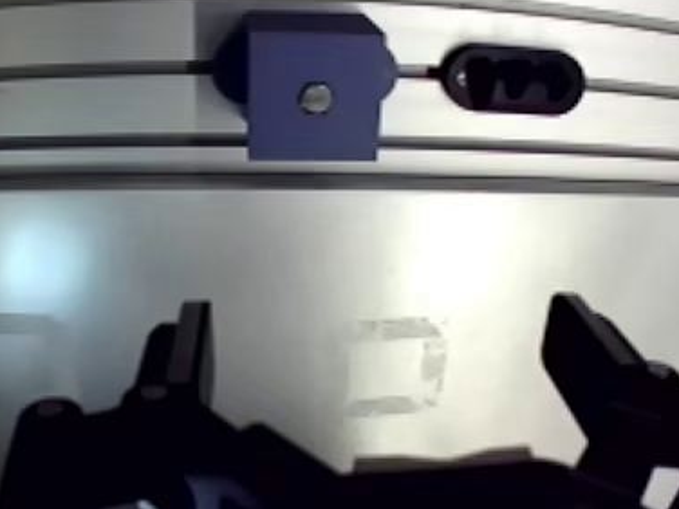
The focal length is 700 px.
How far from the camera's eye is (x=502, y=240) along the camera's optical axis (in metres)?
0.508

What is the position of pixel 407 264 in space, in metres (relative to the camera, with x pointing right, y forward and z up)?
(0.050, 0.510, -0.007)

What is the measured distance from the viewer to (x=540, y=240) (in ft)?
1.681

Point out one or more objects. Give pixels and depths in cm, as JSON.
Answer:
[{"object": "low black oval holder", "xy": [511, 76], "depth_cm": 43.2}, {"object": "small blue block", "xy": [304, 85], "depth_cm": 37.2}, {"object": "smooth bare strip", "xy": [219, 268], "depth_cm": 49.0}]

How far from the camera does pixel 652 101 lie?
479 mm

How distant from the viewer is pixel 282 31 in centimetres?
35.7

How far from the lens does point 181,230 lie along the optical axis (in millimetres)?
471

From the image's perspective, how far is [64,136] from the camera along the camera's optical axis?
1.447 ft

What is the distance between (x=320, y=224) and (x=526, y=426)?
0.942 feet

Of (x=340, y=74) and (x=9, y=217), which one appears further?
(x=9, y=217)

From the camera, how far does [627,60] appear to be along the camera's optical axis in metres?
0.460

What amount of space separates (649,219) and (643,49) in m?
0.136

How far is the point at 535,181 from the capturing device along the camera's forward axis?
49.7cm

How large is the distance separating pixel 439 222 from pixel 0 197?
0.310 metres

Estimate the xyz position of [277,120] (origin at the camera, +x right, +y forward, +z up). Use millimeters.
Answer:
(-34, 379, 75)

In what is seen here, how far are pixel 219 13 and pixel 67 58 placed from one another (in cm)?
10.3

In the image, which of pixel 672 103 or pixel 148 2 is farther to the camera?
pixel 672 103

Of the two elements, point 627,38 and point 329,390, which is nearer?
point 627,38
